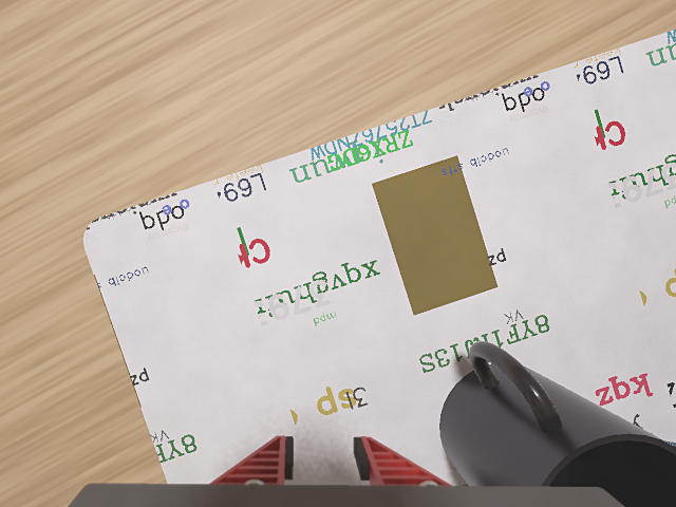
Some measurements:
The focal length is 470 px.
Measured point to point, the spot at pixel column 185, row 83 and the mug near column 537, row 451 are 286 millimetres apart.
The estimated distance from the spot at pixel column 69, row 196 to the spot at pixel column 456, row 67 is 267 millimetres.
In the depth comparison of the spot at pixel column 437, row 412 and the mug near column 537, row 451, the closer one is the mug near column 537, row 451.
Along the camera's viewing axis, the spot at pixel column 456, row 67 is 320 millimetres out.
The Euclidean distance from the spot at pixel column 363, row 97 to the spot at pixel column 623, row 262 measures 208 millimetres.
